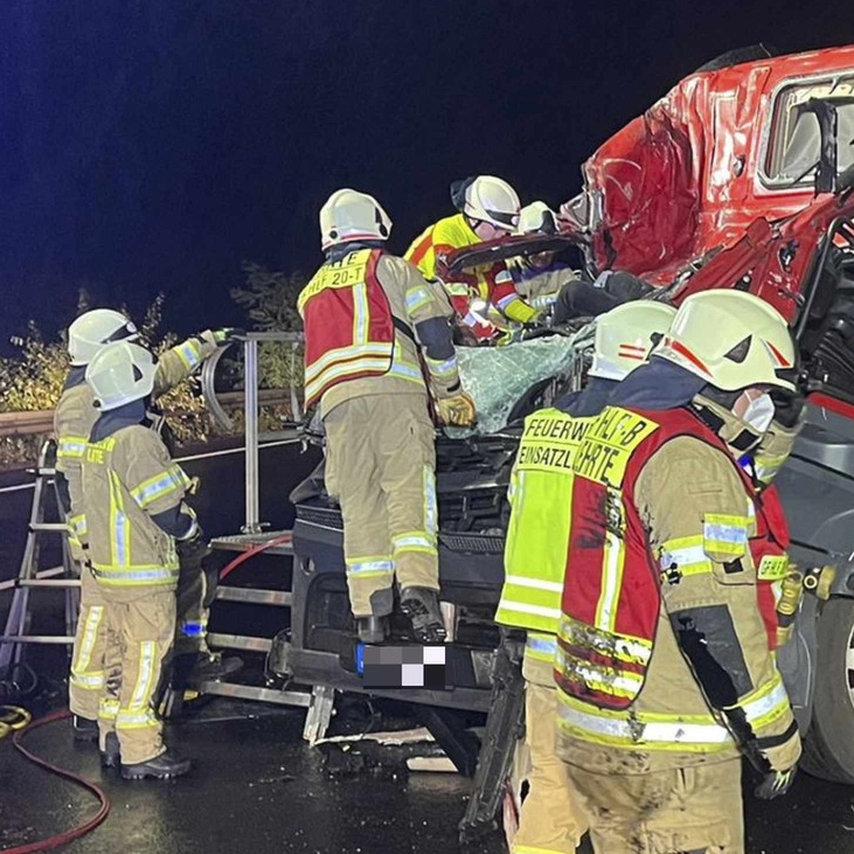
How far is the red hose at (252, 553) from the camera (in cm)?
696.1
